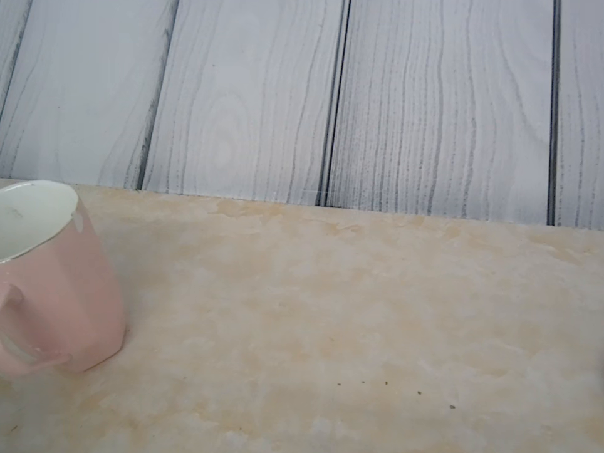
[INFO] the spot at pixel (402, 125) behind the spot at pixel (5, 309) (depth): 17.6 centimeters
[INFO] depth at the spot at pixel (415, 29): 37.5 centimeters
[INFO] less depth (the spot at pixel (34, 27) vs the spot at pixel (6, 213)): The spot at pixel (6, 213)
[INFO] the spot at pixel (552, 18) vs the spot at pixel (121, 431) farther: The spot at pixel (552, 18)
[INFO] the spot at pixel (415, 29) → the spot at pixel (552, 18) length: 10.2 centimeters
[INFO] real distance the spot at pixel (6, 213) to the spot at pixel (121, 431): 15.0 centimeters
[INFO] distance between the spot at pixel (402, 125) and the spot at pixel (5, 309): 33.2 centimeters
